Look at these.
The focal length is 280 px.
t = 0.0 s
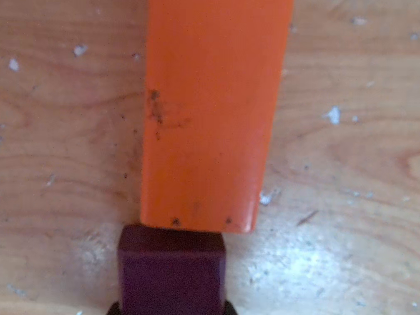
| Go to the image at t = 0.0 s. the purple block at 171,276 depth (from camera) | 2.9 inches. |
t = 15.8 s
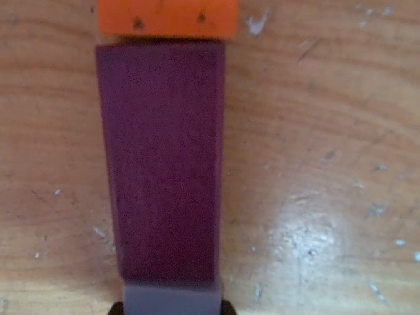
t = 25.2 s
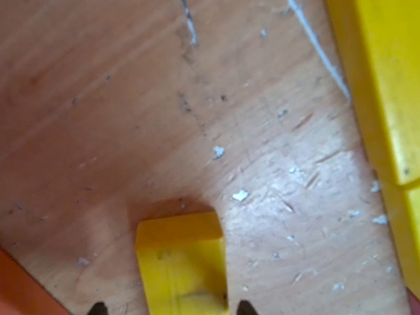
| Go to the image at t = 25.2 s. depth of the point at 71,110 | 3.2 inches. |
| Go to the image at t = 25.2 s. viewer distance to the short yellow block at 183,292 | 3.7 inches. |
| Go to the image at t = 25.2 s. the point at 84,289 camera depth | 4.2 inches. |
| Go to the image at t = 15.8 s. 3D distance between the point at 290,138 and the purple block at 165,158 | 1.4 inches. |
